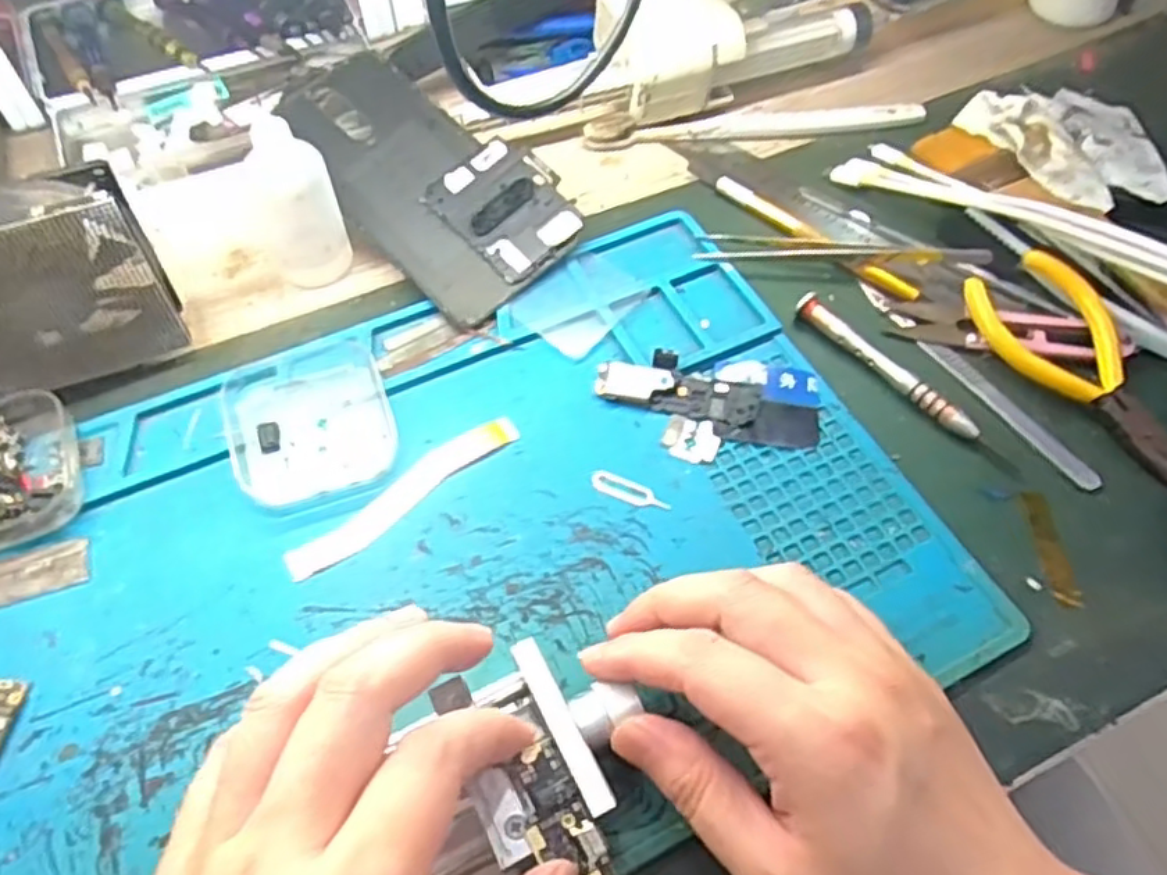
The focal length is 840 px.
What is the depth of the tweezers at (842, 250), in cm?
39.6
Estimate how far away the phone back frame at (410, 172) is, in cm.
41.3
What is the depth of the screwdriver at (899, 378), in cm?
35.9
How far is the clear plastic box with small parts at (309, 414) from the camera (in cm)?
34.4
